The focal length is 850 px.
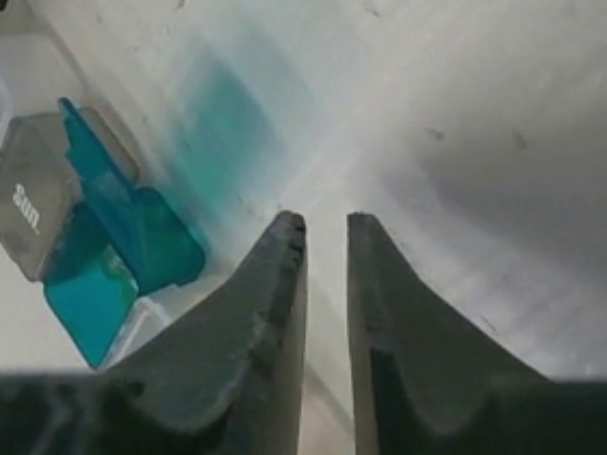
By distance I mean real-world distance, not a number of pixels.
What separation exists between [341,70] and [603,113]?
0.053 meters

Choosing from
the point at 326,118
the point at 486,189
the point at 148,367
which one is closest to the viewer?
the point at 148,367

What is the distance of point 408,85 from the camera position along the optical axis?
0.501ft

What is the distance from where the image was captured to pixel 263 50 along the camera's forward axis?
6.90 inches

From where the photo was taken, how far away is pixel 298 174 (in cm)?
17.9

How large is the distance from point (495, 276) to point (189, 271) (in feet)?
0.260

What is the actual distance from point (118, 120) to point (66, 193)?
0.086ft

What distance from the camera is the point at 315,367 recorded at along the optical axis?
0.628ft

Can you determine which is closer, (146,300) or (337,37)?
(337,37)

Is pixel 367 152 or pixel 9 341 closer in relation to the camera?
pixel 367 152

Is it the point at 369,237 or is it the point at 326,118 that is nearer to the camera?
the point at 369,237

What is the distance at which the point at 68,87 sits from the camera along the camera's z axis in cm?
22.0

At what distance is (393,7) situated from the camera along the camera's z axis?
0.150 meters

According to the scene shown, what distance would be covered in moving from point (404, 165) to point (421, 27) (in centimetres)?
2.7

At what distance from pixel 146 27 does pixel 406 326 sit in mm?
131

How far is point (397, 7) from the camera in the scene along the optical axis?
15.0cm

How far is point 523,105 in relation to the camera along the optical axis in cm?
13.8

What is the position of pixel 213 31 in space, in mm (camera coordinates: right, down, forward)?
(-20, -44, 184)

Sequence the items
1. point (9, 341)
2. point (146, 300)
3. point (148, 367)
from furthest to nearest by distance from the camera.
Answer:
point (9, 341) → point (146, 300) → point (148, 367)

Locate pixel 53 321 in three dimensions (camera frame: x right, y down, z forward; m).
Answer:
(-0.078, 0.029, 0.270)

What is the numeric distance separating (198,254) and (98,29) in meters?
0.063

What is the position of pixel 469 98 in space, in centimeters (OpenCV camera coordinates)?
(2.9, -2.3, 14.5)

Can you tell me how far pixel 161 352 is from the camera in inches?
3.46
